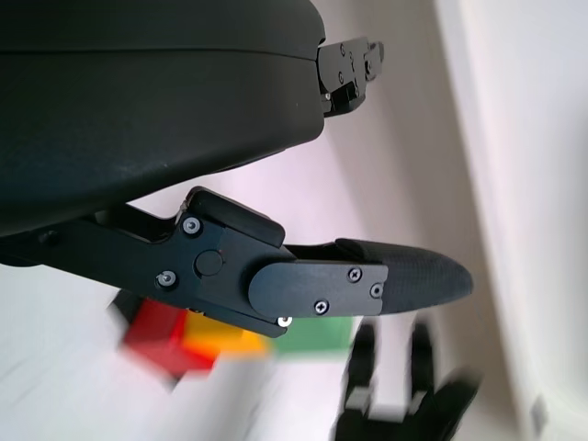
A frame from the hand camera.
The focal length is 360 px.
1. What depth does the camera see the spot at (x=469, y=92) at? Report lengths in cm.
50.2 cm
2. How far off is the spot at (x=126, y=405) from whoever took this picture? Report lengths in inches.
9.4 in
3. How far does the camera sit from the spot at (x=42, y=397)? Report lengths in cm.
19.5 cm
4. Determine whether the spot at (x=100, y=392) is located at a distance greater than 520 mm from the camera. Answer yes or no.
no
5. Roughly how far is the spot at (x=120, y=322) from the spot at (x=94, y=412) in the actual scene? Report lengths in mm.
55 mm
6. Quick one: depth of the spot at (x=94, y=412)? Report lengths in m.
0.218 m
